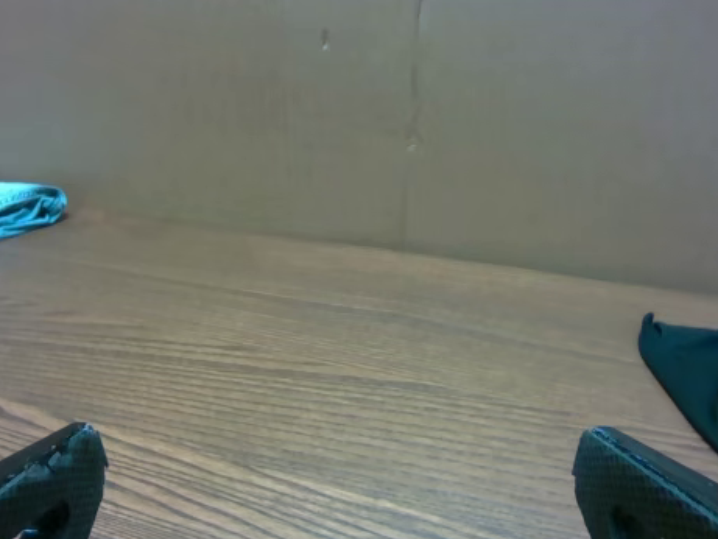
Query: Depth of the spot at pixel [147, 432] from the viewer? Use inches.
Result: 13.5
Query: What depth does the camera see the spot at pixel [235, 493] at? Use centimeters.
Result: 30.4
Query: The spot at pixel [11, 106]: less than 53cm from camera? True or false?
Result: false
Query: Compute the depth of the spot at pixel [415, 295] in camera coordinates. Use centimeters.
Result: 54.3
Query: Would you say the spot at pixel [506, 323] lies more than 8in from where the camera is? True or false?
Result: true
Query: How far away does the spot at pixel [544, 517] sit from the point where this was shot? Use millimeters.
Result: 302
